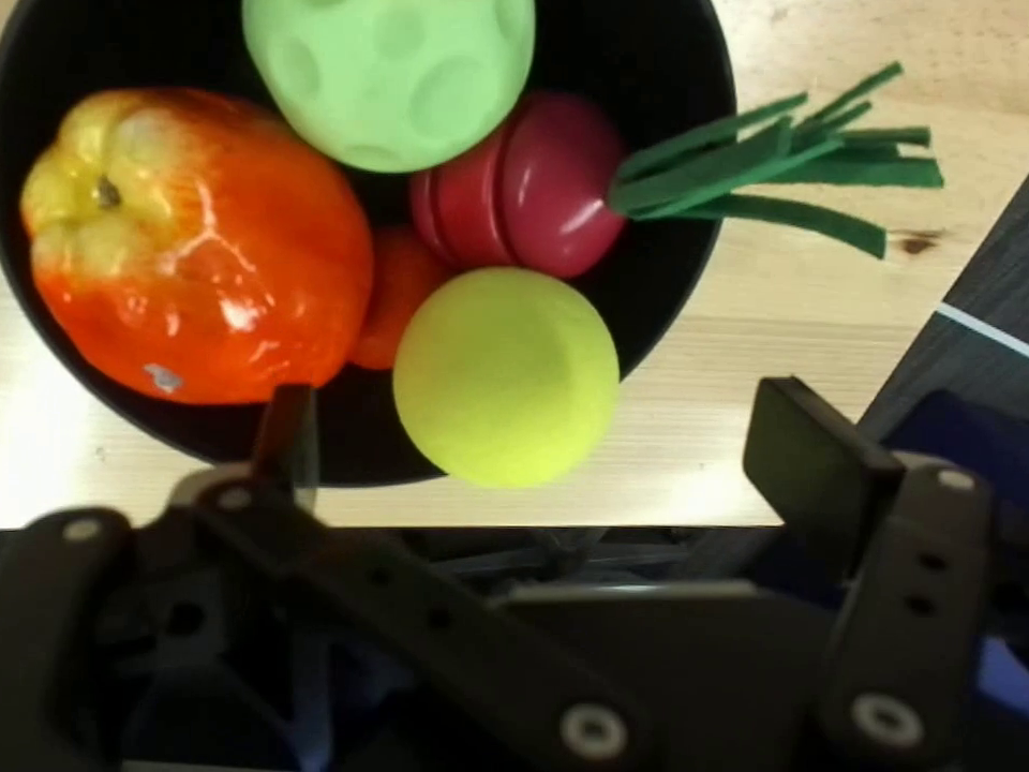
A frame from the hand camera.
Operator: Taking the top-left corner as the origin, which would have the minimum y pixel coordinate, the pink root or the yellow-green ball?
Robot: The pink root
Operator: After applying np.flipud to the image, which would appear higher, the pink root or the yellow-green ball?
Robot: The yellow-green ball
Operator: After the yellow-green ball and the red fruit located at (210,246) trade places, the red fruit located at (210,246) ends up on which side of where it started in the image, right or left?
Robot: Right
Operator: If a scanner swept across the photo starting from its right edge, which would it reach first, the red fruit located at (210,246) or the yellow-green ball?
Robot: The yellow-green ball
